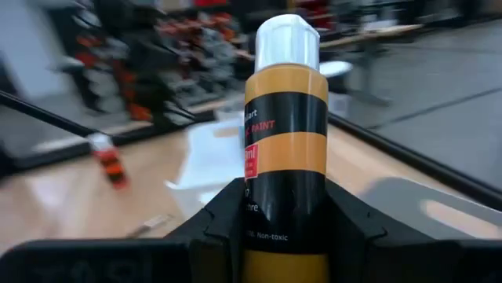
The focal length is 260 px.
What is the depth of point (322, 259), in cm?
7.9
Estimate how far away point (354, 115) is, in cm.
275.6
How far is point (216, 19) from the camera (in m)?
2.560
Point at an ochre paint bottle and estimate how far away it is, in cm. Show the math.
Location: (284, 148)
Edge pixels: (245, 148), (325, 148)
Size in the image = 325 - 245 = 80 px
Real size ≈ 2.8 cm
Depth = focal length · real size / size in the image = 260 · 2.8 / 80 = 9.1 cm
